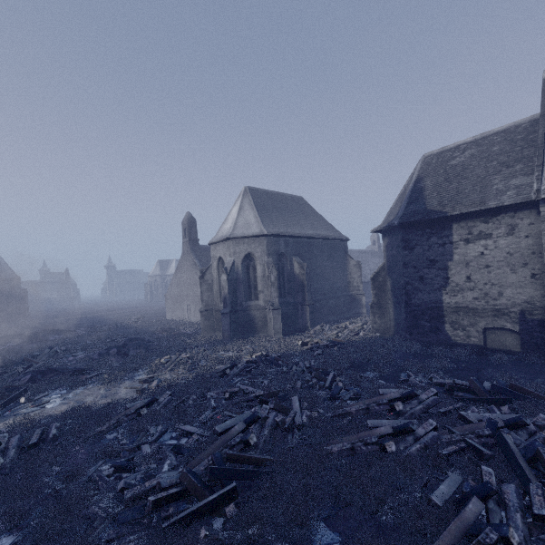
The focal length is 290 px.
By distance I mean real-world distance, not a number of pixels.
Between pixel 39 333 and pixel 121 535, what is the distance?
101 feet

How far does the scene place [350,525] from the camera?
5112mm

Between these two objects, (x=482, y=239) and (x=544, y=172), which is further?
(x=482, y=239)

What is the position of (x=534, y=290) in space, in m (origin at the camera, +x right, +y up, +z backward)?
(11.33, -0.79, -12.27)

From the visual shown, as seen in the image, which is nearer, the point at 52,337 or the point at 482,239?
the point at 482,239

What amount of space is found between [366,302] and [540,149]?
31869mm

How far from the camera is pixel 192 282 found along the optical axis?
110 feet

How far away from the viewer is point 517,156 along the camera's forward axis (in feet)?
44.7

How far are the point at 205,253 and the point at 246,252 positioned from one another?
604 inches

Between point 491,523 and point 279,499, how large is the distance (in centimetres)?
341

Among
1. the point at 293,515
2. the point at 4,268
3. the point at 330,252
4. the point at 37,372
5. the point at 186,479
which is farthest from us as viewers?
the point at 4,268

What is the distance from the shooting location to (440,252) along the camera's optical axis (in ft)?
49.3

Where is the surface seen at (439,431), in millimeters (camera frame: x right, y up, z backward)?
(4198, -3994, -7197)

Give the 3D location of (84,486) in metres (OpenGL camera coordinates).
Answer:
(-3.87, -4.43, -6.10)

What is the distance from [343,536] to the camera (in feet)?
16.1

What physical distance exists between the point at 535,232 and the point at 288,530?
14475 millimetres

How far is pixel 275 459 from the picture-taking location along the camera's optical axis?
21.7 ft

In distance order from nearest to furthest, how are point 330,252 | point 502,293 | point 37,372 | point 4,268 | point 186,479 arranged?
point 186,479
point 502,293
point 37,372
point 330,252
point 4,268

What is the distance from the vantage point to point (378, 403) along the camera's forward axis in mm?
8430

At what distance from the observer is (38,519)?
5422 mm

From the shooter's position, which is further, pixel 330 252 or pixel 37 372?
pixel 330 252

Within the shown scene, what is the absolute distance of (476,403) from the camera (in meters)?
8.45

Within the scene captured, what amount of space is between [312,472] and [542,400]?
7.36 metres
